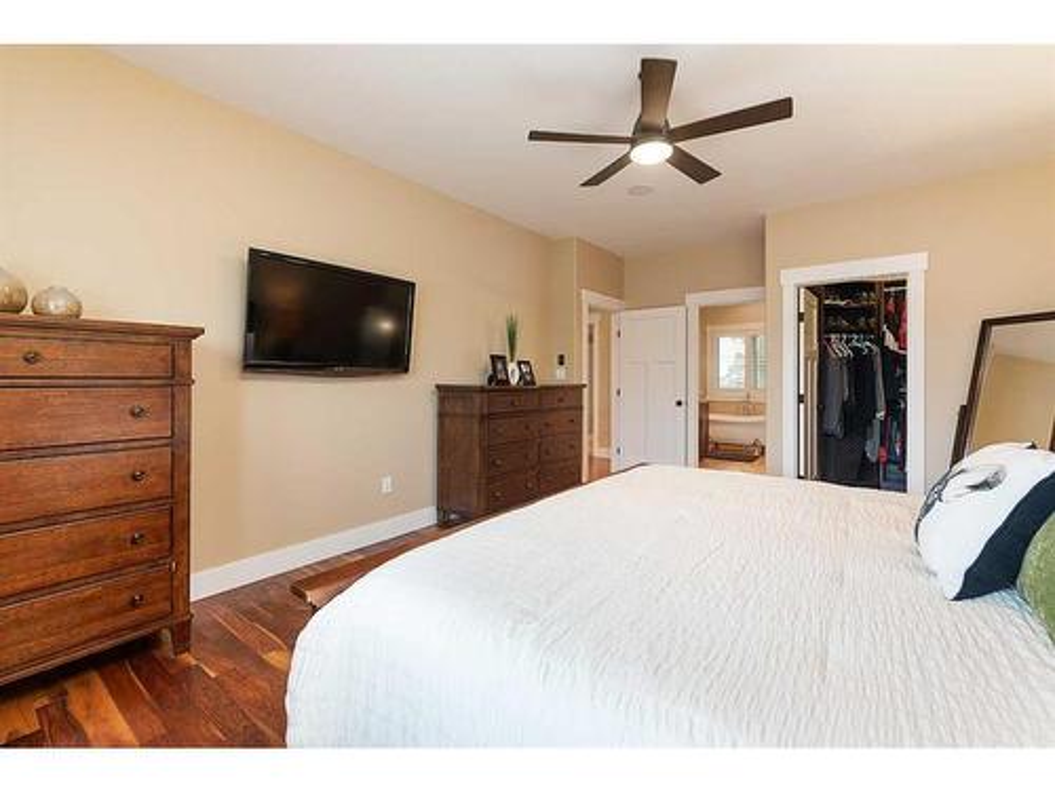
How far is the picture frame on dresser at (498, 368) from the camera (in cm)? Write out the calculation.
Edge pixels: (498, 353), (498, 386)
Physical size ≈ 26.3 cm
Size in the image = 386 − 353 = 33 px
Focal length ≈ 500 px
Distance = focal length × physical size ÷ size in the image = 500 × 26.3 ÷ 33 = 398.5 cm
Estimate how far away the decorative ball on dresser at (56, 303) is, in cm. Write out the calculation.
Edge pixels: (31, 300), (82, 305)
Physical size ≈ 18.2 cm
Size in the image = √((82 − 31)² + (305 − 300)²) = 51 px
Distance = focal length × physical size ÷ size in the image = 500 × 18.2 ÷ 51 = 178.4 cm
